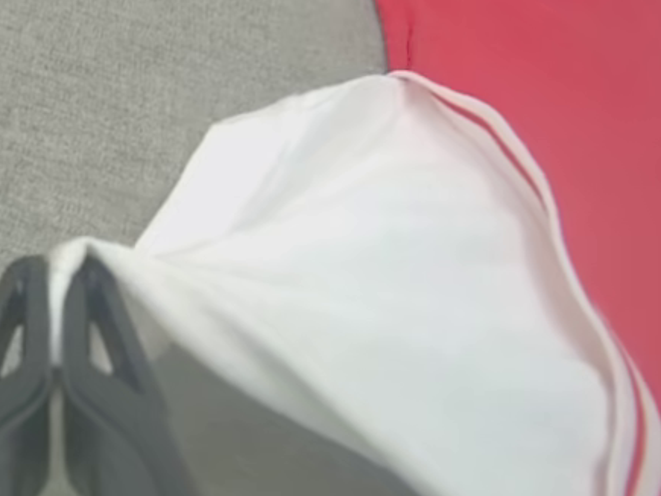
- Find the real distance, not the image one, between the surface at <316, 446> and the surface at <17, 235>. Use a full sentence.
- The distance separating the surface at <316, 446> and the surface at <17, 235> is roughly 3.2 inches.
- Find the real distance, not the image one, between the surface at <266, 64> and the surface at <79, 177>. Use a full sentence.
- The distance separating the surface at <266, 64> and the surface at <79, 177> is roughly 3.3 inches.
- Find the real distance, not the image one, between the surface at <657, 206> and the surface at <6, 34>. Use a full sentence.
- The distance separating the surface at <657, 206> and the surface at <6, 34> is roughly 8.9 inches.
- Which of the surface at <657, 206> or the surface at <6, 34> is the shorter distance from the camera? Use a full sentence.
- In the depth comparison of the surface at <657, 206> and the surface at <6, 34>, the closer one is the surface at <6, 34>.
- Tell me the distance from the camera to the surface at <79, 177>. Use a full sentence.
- The range from the camera to the surface at <79, 177> is 6.8 inches.
